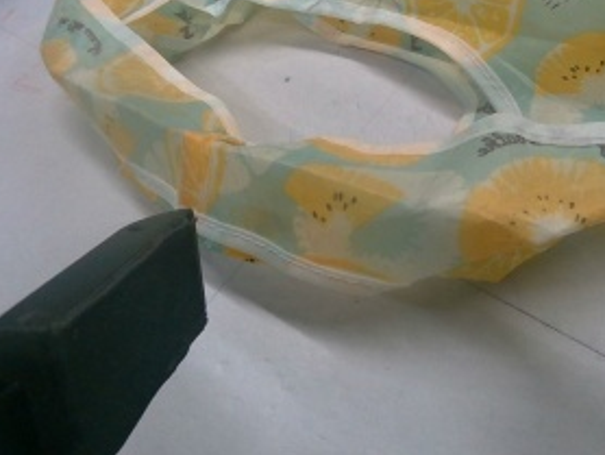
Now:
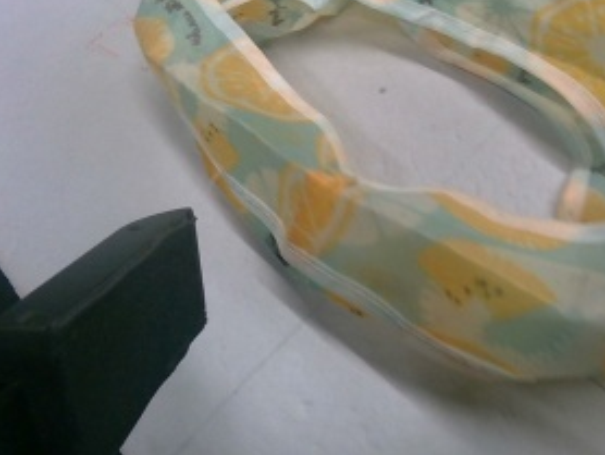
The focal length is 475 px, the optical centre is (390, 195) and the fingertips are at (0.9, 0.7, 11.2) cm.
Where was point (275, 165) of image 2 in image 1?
[159, 136]
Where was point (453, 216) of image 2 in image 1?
[320, 150]
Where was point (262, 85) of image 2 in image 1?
[157, 80]
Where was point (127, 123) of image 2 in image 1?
[50, 145]
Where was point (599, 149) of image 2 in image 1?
[479, 89]
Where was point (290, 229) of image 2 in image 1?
[180, 193]
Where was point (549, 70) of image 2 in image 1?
[423, 27]
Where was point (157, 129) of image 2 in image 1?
[78, 146]
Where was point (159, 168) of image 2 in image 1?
[81, 180]
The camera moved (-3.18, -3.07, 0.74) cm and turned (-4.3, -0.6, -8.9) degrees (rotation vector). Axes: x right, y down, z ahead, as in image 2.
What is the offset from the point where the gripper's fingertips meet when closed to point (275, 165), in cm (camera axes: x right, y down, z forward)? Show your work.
Same point in image 1: (159, 136)
Lens distortion: small
Without the rotation = (159, 136) rotated by (4.3, 0.6, 8.9) degrees = (176, 65)
Disparity in y = 65 - 165 = -100 px
Pixels from centre = 65 - 195 = -130 px
Depth = (focal length × move down - pixels from centre × move ahead) / disparity = (475 × (-3.07) - (-130) × 0.74) / (-100) = (-1458.25 - (-96.2)) / (-100) = -1362.05 / (-100) = 13.6 cm
Right of the camera = (x - centre x) × depth / focal length = (275 - 390) × 13.6 / 475 = -3.3 cm
Down from the camera = (y - centre y) × depth / focal length = (165 - 195) × 13.6 / 475 = -0.9 cm
From the fingertips = (right, down, depth) - fingertips = (-3.3, -0.9, 13.6) - (0.9, 0.7, 11.2) = (-4.2, -1.6, 2.4) cm
Would closing now pinch that exact spot? no
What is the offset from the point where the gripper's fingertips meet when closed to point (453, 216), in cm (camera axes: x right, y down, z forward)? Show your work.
Same point in image 1: (320, 150)
Lens distortion: small
Without the rotation = (320, 150) rotated by (4.3, 0.6, 8.9) degrees = (335, 104)
Disparity in x = 335 - 453 = -118 px
Pixels from centre = 335 - 390 = -55 px
Depth = (focal length × move right - pixels from centre × move ahead) / disparity = (475 × (-3.18) - (-55) × 0.74) / (-118) = (-1510.5 - (-40.7)) / (-118) = -1469.8 / (-118) = 12.5 cm
Right of the camera = (x - centre x) × depth / focal length = (453 - 390) × 12.5 / 475 = 1.7 cm
Down from the camera = (y - centre y) × depth / focal length = (216 - 195) × 12.5 / 475 = 0.6 cm
From the fingertips = (right, down, depth) - fingertips = (1.7, 0.6, 12.5) - (0.9, 0.7, 11.2) = (0.8, -0.1, 1.3) cm
Would closing now pinch that exact spot? maybe
